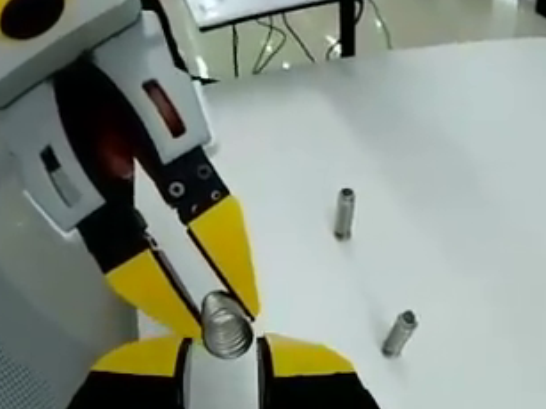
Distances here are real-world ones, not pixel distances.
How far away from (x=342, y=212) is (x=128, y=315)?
222 mm

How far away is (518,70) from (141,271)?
30.12 inches

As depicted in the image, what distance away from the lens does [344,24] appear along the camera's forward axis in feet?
2.379

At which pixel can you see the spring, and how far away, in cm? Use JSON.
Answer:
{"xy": [224, 324], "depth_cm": 12.9}

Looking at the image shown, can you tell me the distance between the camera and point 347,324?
0.298 meters

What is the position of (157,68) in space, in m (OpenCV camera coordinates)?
(-0.046, -0.055, 0.139)

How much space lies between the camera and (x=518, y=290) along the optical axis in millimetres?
299

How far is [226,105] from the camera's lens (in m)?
0.541

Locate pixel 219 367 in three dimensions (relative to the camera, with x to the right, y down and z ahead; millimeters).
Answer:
(-38, 130, 278)

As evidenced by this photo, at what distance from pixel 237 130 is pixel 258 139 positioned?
36 millimetres

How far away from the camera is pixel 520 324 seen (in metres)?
0.276

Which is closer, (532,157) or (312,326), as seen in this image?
(312,326)

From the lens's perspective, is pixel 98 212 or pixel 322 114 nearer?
pixel 98 212

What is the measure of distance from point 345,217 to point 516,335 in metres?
0.198

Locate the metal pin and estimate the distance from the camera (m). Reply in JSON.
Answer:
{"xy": [399, 333], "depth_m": 0.247}

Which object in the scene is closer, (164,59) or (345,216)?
(164,59)

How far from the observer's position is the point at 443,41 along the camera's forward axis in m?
2.474

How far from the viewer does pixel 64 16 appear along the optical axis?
0.098m

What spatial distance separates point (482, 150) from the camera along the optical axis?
43.9 cm
